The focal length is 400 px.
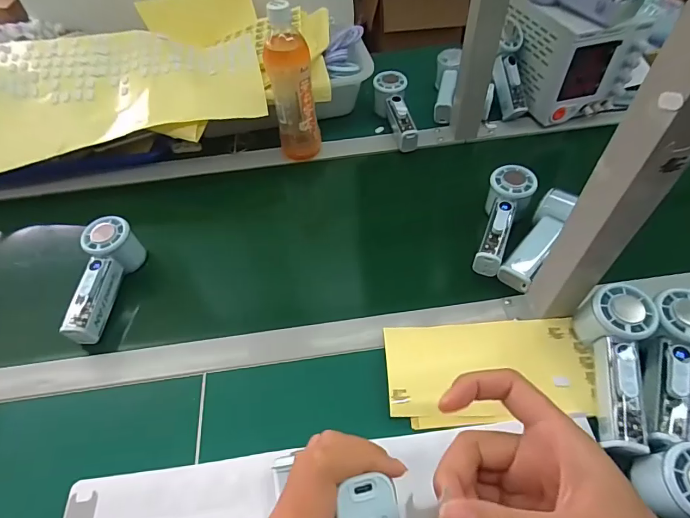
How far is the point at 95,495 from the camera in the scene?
0.360 m

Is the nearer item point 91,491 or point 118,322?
point 91,491

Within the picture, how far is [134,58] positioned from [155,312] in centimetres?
64.1

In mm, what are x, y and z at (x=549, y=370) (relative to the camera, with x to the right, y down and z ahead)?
(213, 116, 419)

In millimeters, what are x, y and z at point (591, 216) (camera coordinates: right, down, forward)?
(211, -37, 344)

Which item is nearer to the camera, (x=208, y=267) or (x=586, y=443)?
(x=586, y=443)

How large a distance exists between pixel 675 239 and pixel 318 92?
761mm

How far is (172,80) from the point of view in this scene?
612mm

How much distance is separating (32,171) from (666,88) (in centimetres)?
80.1

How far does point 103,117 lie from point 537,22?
67.2cm

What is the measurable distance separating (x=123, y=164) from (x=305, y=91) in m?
0.359

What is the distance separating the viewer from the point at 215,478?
1.183ft

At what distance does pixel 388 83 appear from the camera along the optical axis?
26.57 inches

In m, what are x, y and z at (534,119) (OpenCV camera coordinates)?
(0.315, -0.232, 0.671)

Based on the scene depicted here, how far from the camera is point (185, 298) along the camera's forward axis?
43.60 inches

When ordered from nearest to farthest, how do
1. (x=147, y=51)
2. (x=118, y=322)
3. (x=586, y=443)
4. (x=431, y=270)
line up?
(x=586, y=443)
(x=118, y=322)
(x=147, y=51)
(x=431, y=270)

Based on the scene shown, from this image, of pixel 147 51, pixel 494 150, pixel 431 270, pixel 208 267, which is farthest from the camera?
pixel 208 267

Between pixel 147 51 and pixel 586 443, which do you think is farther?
pixel 147 51

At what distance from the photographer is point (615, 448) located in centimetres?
35.1

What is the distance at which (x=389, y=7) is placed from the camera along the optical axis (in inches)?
79.30

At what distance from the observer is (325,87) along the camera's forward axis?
0.638 meters

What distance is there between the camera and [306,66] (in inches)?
21.55

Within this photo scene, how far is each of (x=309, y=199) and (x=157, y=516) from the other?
0.856m
